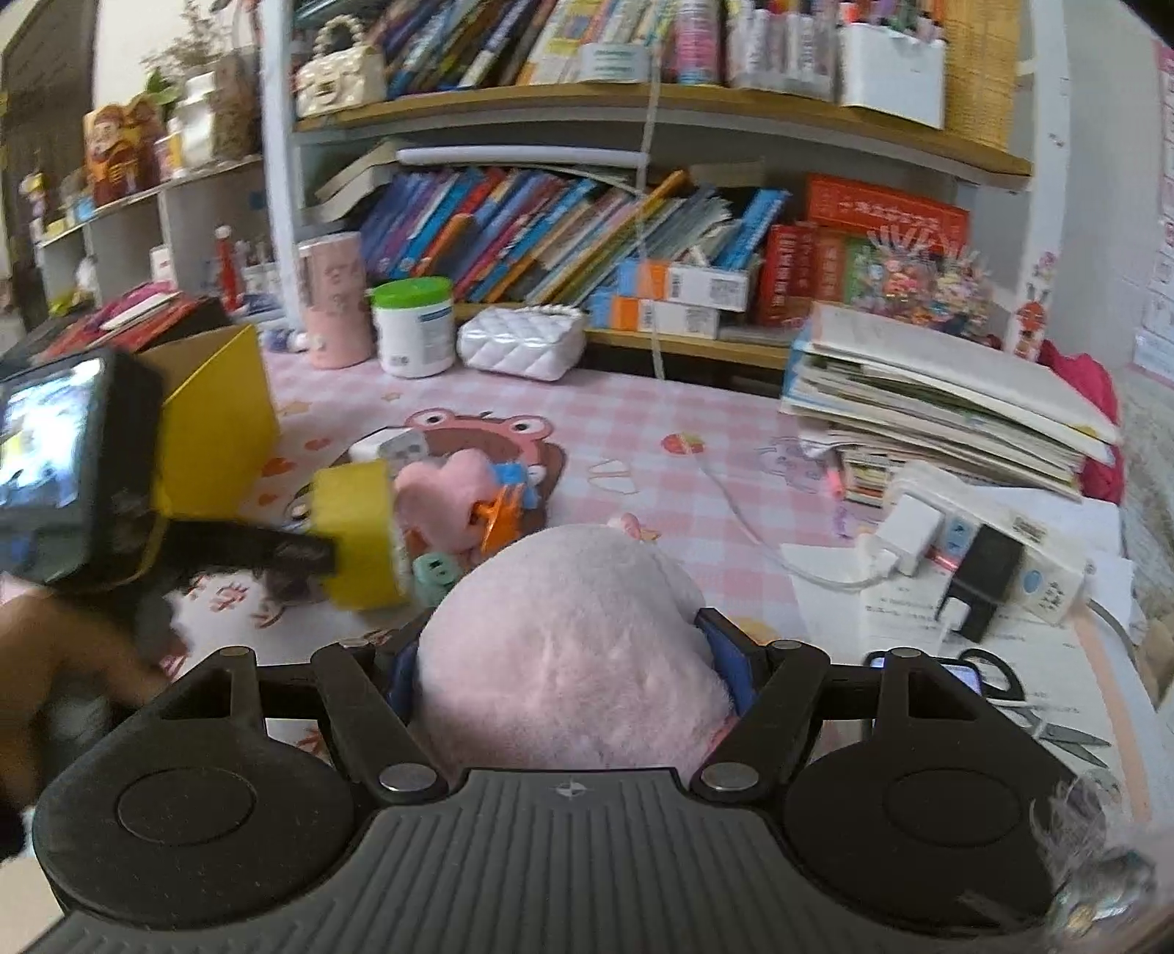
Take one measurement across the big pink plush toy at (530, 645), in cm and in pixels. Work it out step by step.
Real span ≈ 5.8 cm
Edges: (419, 642), (711, 652)
Span in the image = √((711 - 419)² + (652 - 642)²) = 292 px
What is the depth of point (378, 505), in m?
0.27
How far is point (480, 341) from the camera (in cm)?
57.5
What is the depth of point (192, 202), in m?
0.80
